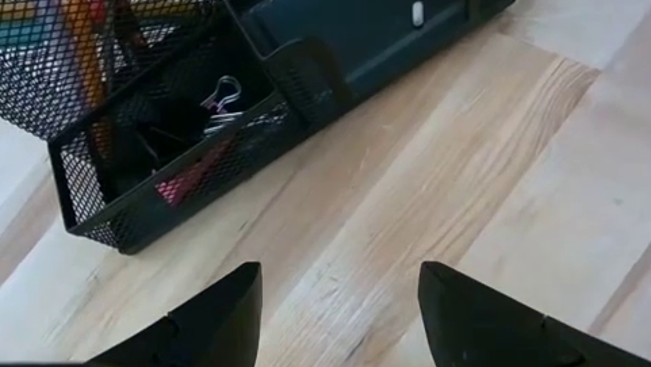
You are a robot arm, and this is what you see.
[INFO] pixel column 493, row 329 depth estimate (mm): 72
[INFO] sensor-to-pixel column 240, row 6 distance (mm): 236
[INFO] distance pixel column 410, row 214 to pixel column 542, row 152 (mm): 53
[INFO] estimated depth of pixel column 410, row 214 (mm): 171
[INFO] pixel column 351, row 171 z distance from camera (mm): 185
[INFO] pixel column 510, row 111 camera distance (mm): 175
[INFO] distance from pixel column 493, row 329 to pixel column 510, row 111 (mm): 123
